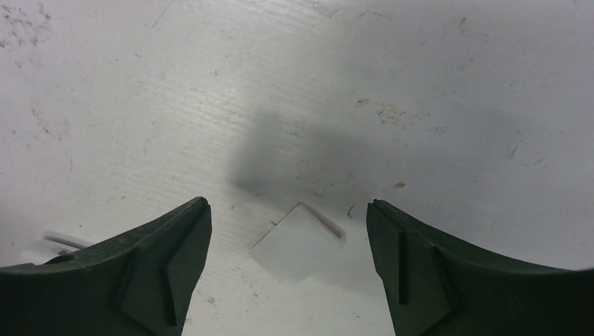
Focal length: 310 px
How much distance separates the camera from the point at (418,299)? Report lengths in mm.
94 mm
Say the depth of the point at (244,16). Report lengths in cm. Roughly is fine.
13 cm
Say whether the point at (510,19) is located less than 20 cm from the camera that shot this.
Yes
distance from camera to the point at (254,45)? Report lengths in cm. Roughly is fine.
13 cm
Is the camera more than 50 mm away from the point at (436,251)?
Yes
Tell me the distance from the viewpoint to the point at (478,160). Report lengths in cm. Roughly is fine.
14 cm
